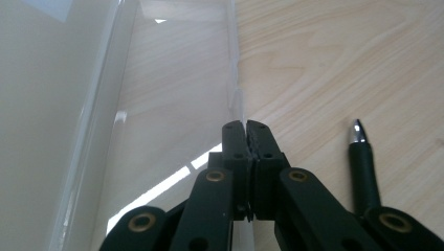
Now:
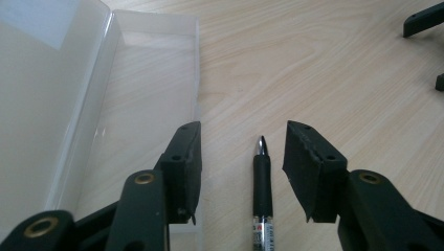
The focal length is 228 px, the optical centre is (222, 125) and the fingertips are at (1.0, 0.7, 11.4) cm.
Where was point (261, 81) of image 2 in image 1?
[345, 54]
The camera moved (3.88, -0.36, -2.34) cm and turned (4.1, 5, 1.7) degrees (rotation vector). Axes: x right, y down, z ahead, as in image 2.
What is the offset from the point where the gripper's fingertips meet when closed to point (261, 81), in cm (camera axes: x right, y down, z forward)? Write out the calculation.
In image 1: (345, 54)
Lens distortion: small
With the camera's turn undone = (345, 54) rotated by (-4.1, -5, -1.7) degrees = (317, 71)
Shift in x = 317 - 261 = 56 px
Pixels from centre = 317 - 222 = 95 px
Depth = (focal length · move right - pixels from centre · move ahead) / shift = (228 · 3.88 - 95 · (-2.34)) / 56 = (884.64 - (-222.3)) / 56 = 1106.94 / 56 = 19.8 cm
Right of the camera = (x - centre x) · depth / focal length = (261 - 222) · 19.8 / 228 = 3.4 cm
Down from the camera = (y - centre y) · depth / focal length = (81 - 125) · 19.8 / 228 = -3.8 cm
From the fingertips = (right, down, depth) - fingertips = (3.4, -3.8, 19.8) - (1.0, 0.7, 11.4) = (2.4, -4.5, 8.4) cm
If I closed now, would that point be between the fingertips? no
